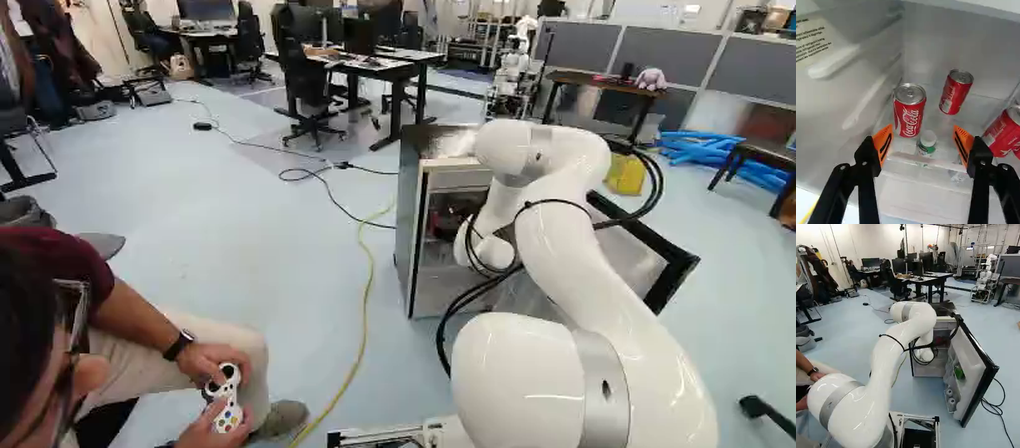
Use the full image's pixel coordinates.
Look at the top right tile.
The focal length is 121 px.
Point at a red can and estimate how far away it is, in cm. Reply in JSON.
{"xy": [910, 114], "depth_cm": 20.2}
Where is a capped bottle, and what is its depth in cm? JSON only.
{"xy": [927, 142], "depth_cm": 29.8}
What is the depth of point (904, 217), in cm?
44.5
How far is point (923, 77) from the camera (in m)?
0.409
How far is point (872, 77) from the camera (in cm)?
21.4
